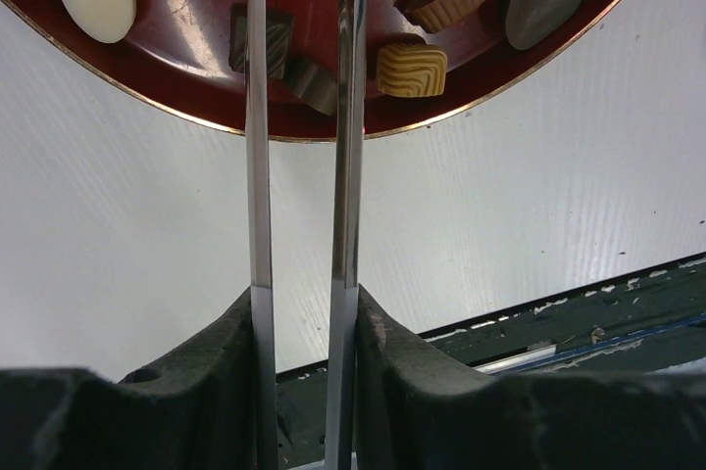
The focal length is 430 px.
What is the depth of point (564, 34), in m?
0.177
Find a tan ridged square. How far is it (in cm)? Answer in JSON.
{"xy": [410, 63], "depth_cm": 17.5}
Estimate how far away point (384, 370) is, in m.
0.075
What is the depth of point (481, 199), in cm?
24.8
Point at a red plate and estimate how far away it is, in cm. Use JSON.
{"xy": [165, 64], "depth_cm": 19.0}
